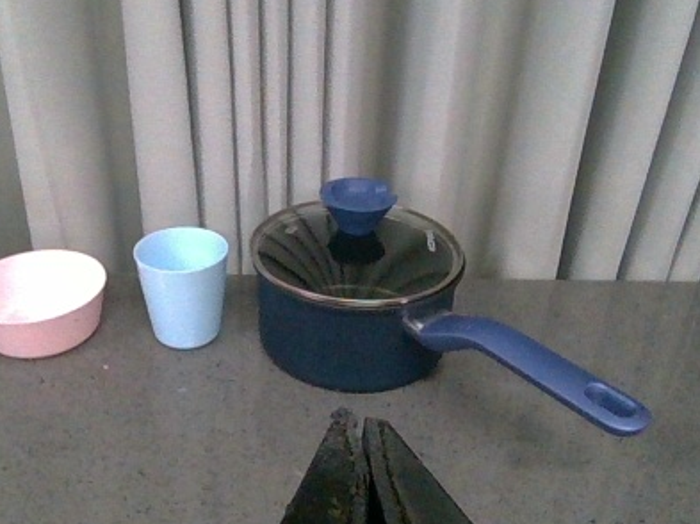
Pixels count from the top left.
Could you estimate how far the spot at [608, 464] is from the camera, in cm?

50 cm

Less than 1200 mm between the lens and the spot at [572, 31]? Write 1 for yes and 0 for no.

1

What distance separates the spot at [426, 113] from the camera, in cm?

63 cm

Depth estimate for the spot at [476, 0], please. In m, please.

0.59 m

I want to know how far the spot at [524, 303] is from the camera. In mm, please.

692 mm

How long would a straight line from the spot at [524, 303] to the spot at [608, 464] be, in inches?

9 in

